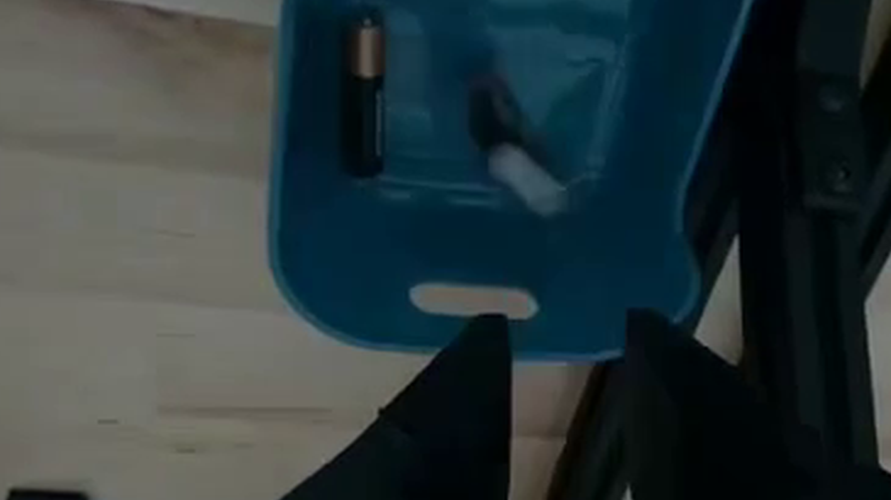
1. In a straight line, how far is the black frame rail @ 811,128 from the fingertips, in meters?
Roughly 0.102 meters.
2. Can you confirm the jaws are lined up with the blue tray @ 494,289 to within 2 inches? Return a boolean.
True
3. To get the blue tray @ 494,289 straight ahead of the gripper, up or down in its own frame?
Down.
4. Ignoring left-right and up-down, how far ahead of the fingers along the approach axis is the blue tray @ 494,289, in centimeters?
Roughly 9.3 centimeters.
